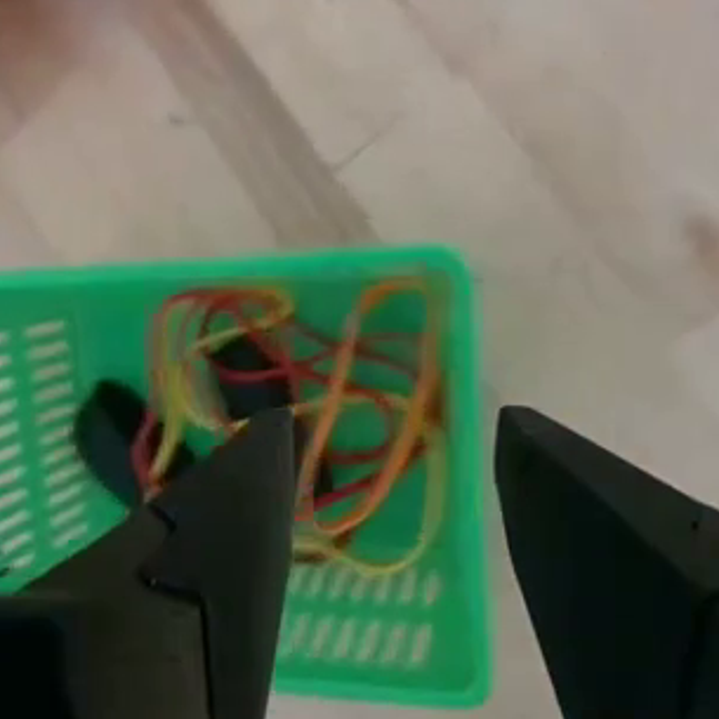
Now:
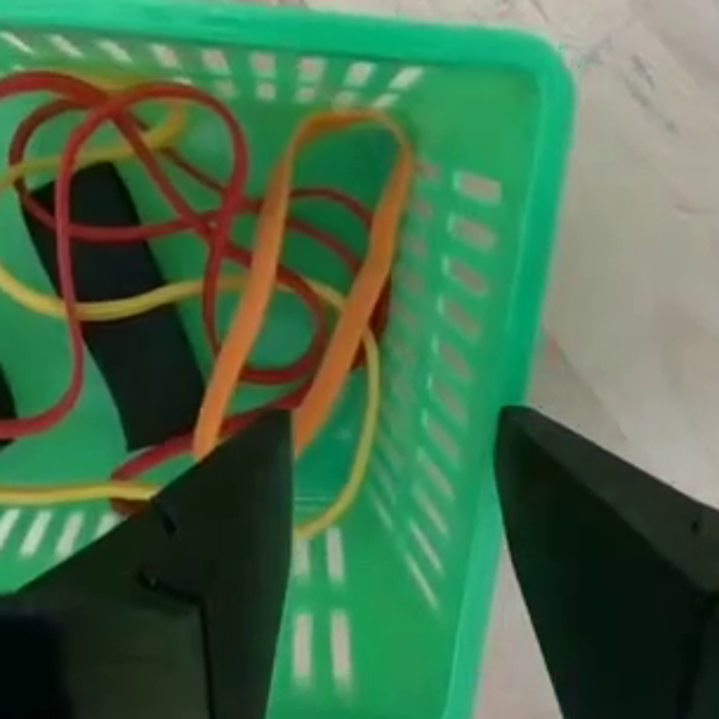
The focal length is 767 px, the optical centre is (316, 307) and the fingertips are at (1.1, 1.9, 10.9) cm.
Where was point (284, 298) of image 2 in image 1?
[363, 404]
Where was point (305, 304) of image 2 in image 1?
[379, 407]
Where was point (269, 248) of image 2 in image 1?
[339, 373]
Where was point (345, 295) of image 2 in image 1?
[408, 399]
